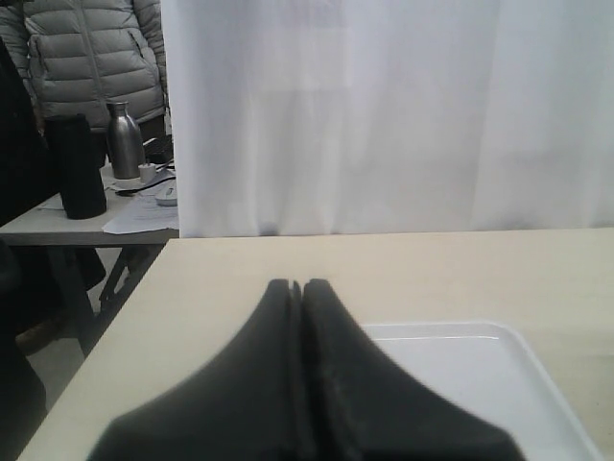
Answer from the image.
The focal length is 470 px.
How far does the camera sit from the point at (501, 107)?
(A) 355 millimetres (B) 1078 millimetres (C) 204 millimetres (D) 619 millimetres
D
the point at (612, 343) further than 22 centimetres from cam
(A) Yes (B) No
A
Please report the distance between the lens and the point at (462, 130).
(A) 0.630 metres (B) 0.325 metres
A
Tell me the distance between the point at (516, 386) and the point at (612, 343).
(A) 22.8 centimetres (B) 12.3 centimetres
B
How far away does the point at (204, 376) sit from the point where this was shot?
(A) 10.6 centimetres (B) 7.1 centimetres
B
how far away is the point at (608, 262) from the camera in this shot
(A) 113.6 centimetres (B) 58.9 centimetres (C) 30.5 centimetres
B
